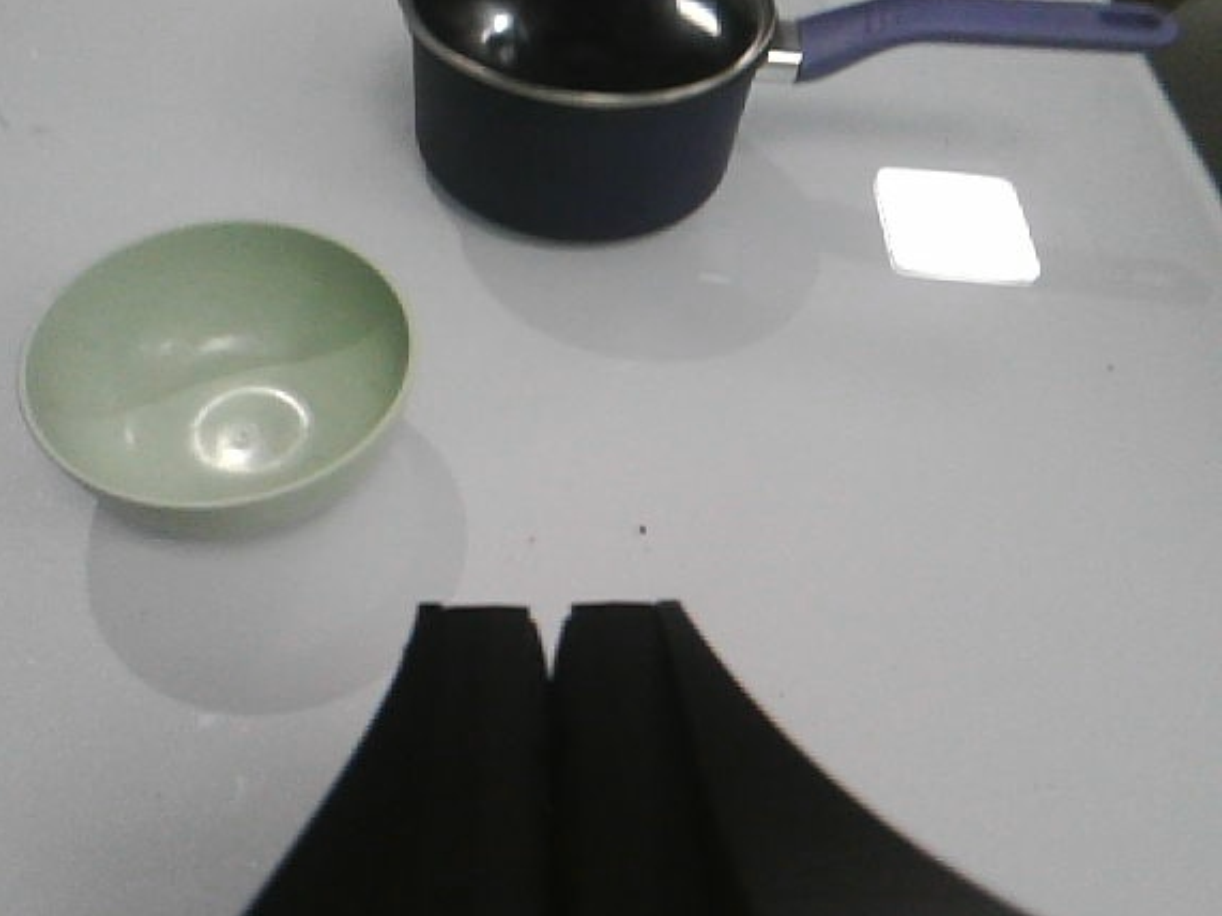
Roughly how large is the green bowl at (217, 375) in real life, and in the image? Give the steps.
True size ~ 13.2 cm
Opposite edges: (20, 378), (407, 378)
Size in pixels = 407 - 20 = 387 px
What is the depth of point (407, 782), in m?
0.09
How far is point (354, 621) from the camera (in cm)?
37.7
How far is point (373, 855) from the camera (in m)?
0.08
